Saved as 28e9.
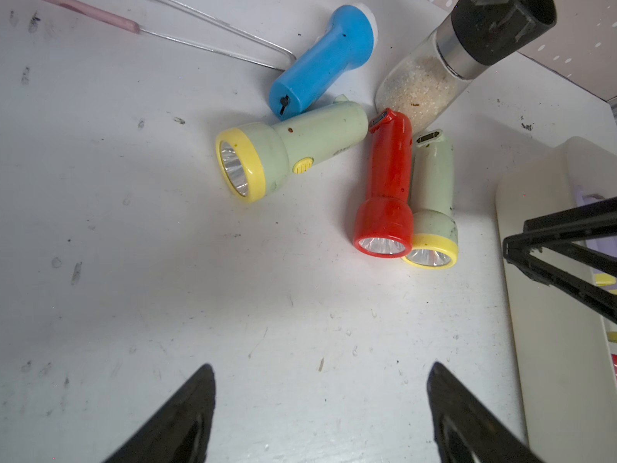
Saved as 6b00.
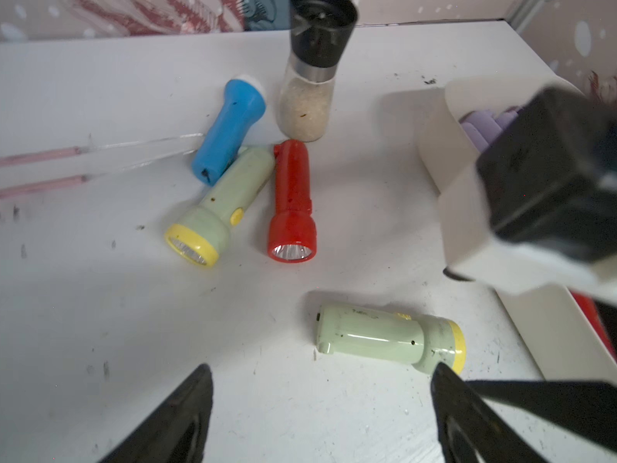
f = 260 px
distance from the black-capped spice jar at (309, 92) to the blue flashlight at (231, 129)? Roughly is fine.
87 mm.

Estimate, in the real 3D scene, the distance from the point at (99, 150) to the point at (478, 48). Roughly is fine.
650 mm.

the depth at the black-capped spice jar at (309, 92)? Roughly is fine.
266 mm.

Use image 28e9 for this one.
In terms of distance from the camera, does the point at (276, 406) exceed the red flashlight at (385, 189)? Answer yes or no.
No.

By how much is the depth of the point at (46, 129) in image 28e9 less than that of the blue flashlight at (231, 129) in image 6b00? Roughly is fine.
104 mm.

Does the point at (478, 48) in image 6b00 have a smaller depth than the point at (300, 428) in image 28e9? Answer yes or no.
No.

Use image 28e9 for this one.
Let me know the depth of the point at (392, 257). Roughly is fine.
209 mm.

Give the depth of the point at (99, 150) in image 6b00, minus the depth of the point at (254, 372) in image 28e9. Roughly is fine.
99 mm.

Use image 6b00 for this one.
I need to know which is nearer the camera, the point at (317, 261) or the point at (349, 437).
The point at (349, 437).

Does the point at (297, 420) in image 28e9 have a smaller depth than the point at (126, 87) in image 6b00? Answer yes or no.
Yes.

